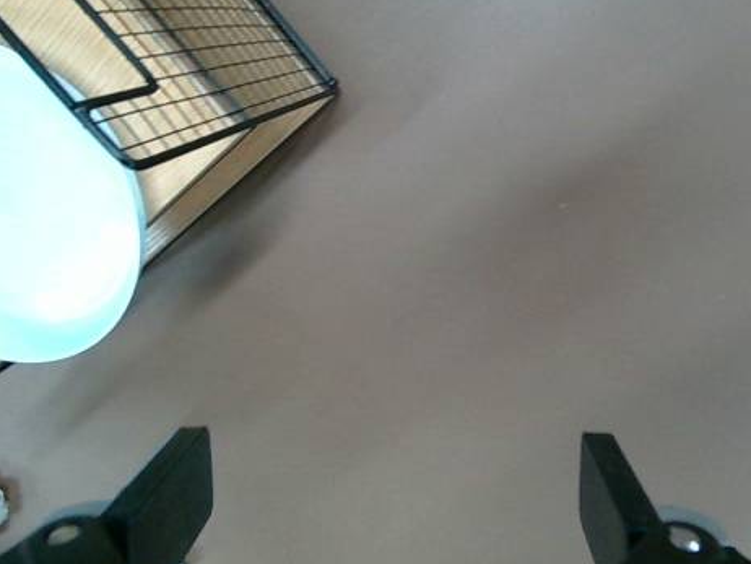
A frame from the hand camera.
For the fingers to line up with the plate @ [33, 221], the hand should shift 9 inches to the left.
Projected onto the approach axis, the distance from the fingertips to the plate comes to 8 inches.
